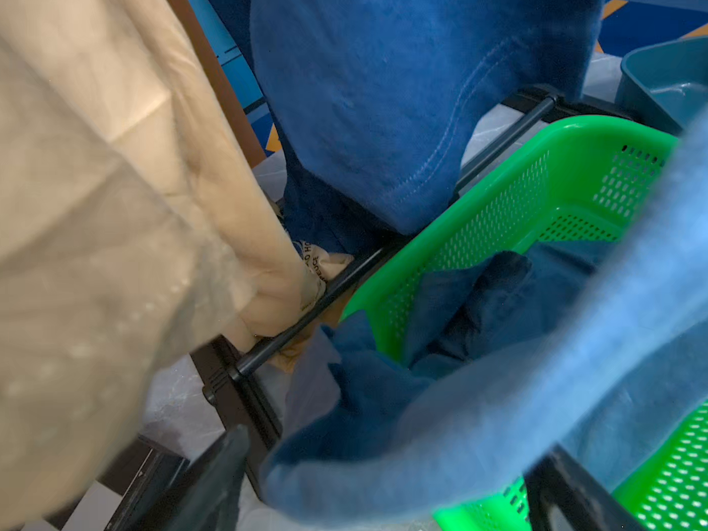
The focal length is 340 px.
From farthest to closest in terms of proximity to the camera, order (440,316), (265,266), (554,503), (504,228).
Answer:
(504,228)
(440,316)
(265,266)
(554,503)

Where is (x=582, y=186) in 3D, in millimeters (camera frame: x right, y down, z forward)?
(269, -87, 370)

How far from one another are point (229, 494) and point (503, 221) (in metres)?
0.343

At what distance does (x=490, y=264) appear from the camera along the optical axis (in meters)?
0.320

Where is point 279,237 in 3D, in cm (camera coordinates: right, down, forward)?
(-4.1, -1.6, 19.7)

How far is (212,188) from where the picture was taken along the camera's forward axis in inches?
5.95

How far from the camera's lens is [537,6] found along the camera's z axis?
11.3cm

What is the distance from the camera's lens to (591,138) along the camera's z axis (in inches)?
13.24

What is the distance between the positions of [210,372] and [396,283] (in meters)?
0.200

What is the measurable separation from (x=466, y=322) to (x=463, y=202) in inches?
4.29

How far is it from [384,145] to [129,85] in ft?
0.276

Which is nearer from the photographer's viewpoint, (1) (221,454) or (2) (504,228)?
(1) (221,454)

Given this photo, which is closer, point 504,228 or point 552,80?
point 552,80

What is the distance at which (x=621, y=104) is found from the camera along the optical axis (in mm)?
432

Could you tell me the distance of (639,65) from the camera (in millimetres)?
434

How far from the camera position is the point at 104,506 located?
1.008 feet

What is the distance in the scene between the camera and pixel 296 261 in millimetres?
226

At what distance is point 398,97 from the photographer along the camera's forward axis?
0.124 m

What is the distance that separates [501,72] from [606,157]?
29.5 cm

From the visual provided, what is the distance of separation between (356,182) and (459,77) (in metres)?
0.061

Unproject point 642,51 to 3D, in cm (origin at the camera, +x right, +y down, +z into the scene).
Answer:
(40.4, -28.0, 42.5)

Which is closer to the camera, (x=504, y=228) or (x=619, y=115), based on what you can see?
(x=504, y=228)

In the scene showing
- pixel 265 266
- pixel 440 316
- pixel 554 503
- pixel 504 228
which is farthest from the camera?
pixel 504 228
